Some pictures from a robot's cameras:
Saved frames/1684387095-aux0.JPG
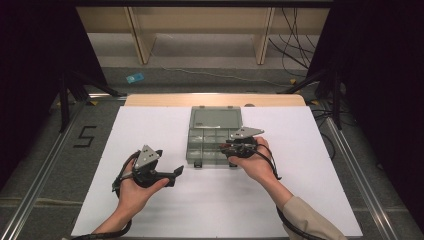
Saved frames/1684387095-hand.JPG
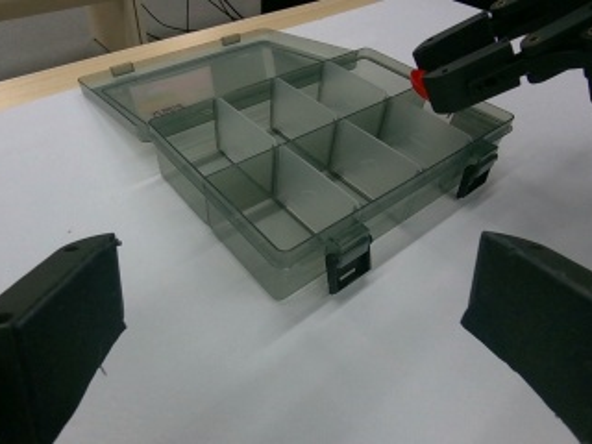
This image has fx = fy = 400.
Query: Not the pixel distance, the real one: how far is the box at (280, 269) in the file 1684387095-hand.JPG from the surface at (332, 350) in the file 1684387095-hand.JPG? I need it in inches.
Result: roughly 1.9 in
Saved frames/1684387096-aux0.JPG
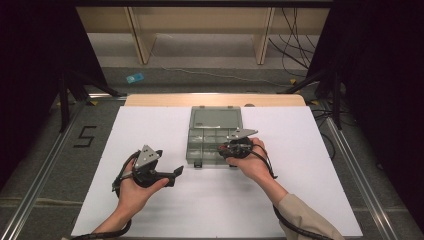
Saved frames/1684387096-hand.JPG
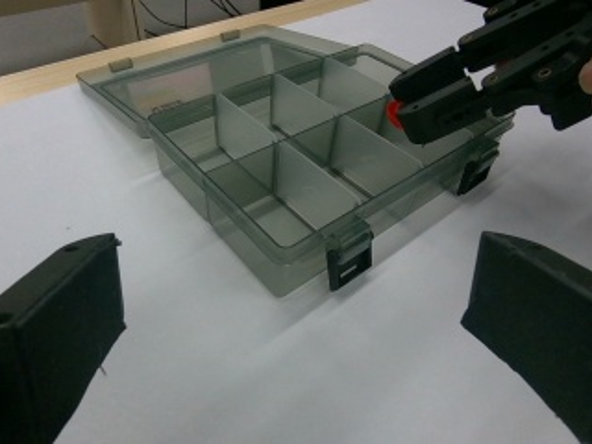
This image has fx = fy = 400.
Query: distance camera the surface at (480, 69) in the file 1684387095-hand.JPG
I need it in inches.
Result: I'd say 7.7 in.
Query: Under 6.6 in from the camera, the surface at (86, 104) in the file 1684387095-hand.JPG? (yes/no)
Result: no
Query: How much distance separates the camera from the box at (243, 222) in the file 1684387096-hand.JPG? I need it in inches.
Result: Maybe 7.3 in.
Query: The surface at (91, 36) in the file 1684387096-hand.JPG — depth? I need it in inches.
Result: Depth: 77.1 in.
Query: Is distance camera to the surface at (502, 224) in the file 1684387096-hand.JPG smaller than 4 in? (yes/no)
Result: no
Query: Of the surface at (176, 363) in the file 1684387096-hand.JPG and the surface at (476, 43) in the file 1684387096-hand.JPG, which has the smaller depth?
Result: The surface at (176, 363) in the file 1684387096-hand.JPG is nearer the lens.
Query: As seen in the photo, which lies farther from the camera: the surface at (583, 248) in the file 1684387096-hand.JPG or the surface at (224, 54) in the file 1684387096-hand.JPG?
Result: The surface at (224, 54) in the file 1684387096-hand.JPG is further.
